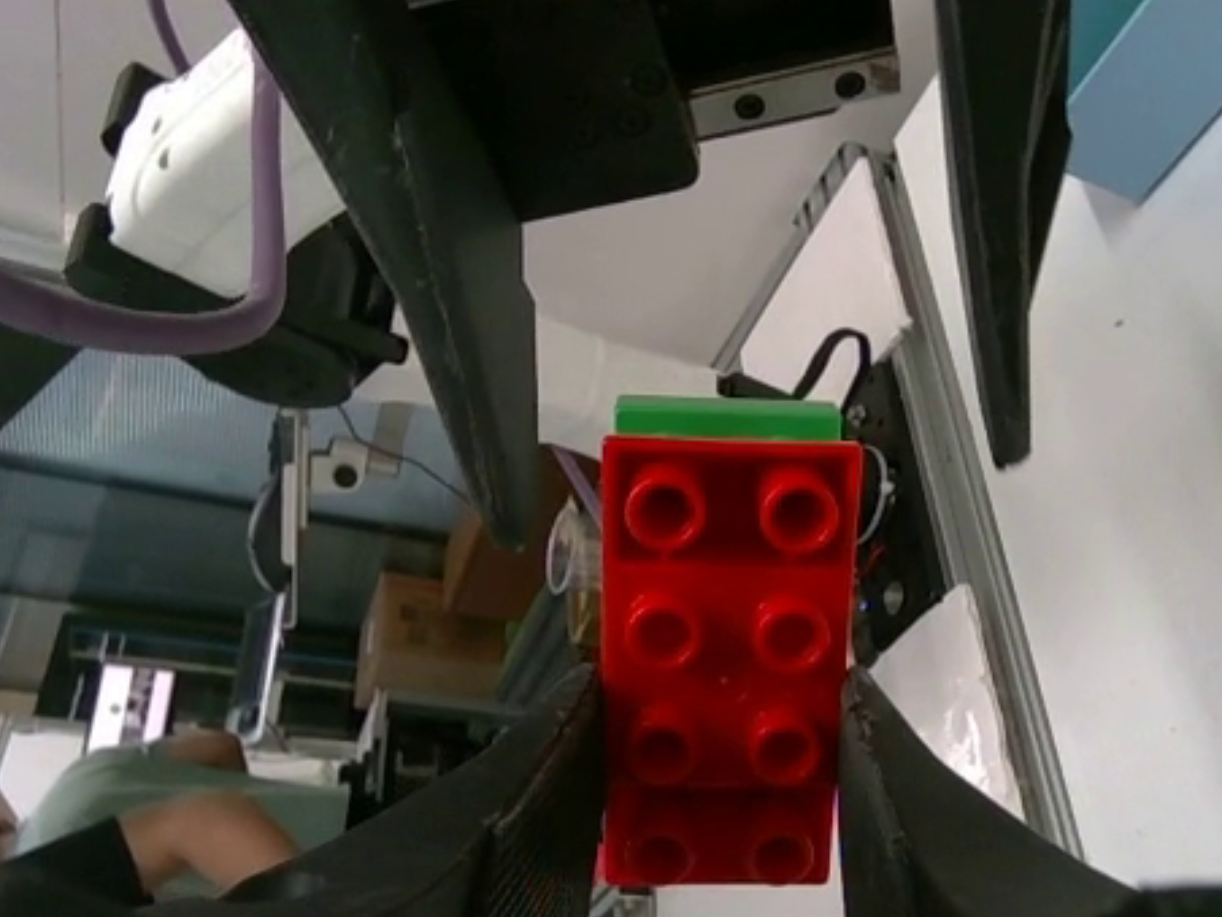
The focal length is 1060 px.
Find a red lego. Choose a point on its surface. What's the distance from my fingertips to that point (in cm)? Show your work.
Where the fingertips would meet: at (726, 683), depth ≈ 14.9 cm
Red lego: at (725, 534), depth ≈ 13.0 cm
Forward = object depth - fingertip depth = 13.0 - 14.9 = -1.9 cm
Right of the fingertips ≈ 0.1 cm
Down from the fingertips ≈ -2.0 cm
Distance = sqrt(forward^2 + right^2 + down^2) = sqrt((-1.9)^2 + 0.1^2 + (-2.0)^2) = 2.8 cm
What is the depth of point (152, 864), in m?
1.093
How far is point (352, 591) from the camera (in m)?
4.989
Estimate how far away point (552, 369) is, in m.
0.529
